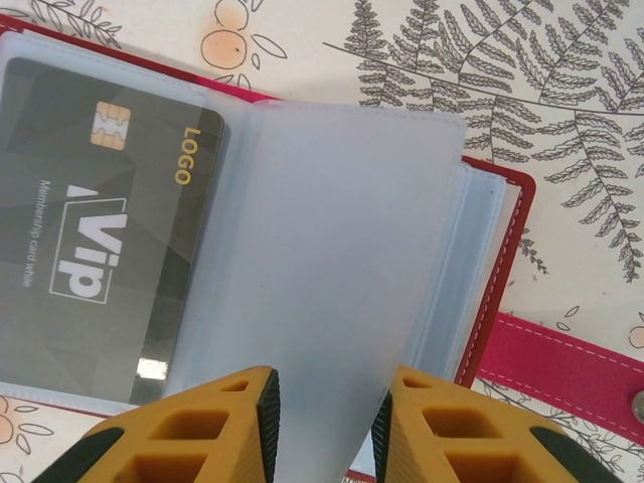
- How far is the dark VIP card @ (101, 242) to the spot at (160, 212)?
- 2 centimetres.
- Checking: how far is the open card holder @ (508, 262) from my camera right now?
(a) 12 centimetres
(b) 25 centimetres
- (a)
- Is the dark VIP card @ (101, 242) nearer than 30 centimetres to the camera or not?
(a) Yes
(b) No
- (a)
- In this picture, how far from the camera is the spot at (98, 382)?
(a) 5 centimetres
(b) 3 centimetres
(c) 11 centimetres
(d) 23 centimetres
- (c)
- I'd like to know the distance between the open card holder @ (508, 262) and the spot at (160, 150).
(a) 19 centimetres
(b) 11 centimetres
(c) 6 centimetres
(d) 3 centimetres
- (b)
- Give me the range from the camera to the spot at (160, 212).
(a) 11 centimetres
(b) 2 centimetres
(c) 5 centimetres
- (a)
- How far is the spot at (262, 157) away from the spot at (53, 151)?
(a) 3 centimetres
(b) 11 centimetres
(c) 6 centimetres
- (c)
- Say the depth of the spot at (53, 151).
(a) 74 centimetres
(b) 10 centimetres
(c) 38 centimetres
(d) 20 centimetres
- (b)
